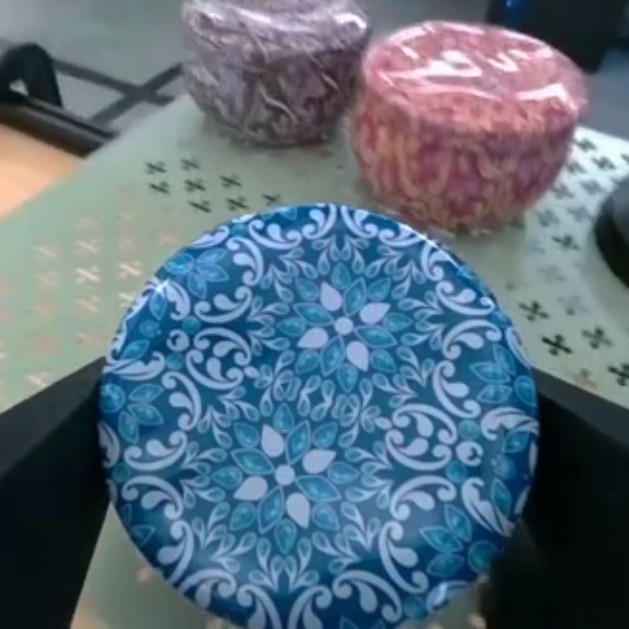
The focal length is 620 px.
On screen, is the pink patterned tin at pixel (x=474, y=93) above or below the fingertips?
above
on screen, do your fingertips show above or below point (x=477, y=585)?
above
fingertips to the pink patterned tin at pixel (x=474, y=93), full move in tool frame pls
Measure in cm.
right: 4.8 cm, up: 4.4 cm and forward: 7.9 cm
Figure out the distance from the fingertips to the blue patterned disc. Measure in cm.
2.3 cm
